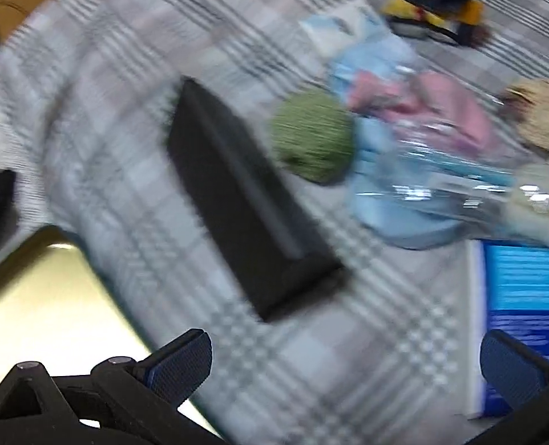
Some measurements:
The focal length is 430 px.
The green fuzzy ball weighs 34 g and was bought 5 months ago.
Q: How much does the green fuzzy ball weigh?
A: The green fuzzy ball weighs 34 g.
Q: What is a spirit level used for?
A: A spirit level is used to check whether a surface is perfectly horizontal or vertical.
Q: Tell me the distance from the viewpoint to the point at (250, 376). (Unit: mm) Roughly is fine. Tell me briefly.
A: Looks like 257 mm.
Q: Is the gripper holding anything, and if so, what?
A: The gripper does not appear to be holding anything.
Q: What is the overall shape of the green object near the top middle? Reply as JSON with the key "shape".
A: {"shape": "round"}
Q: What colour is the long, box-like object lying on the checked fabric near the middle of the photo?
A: The long, box-like object is black.
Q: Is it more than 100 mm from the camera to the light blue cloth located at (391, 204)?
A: Yes
